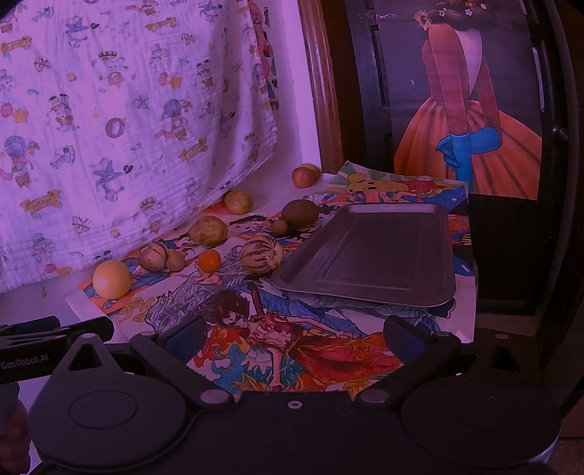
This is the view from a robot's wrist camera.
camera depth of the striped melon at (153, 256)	37 cm.
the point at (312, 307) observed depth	28 cm.
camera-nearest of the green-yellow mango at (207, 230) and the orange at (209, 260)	The orange.
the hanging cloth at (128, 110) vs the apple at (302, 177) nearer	The hanging cloth.
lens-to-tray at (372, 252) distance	36 cm.
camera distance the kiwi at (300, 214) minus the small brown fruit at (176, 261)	7 cm.
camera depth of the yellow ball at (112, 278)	31 cm.
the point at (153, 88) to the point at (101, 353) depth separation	32 cm.
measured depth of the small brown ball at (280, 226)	45 cm.
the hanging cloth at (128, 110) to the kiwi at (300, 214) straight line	36 cm.
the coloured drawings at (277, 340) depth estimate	24 cm.
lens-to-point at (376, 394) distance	6 cm.
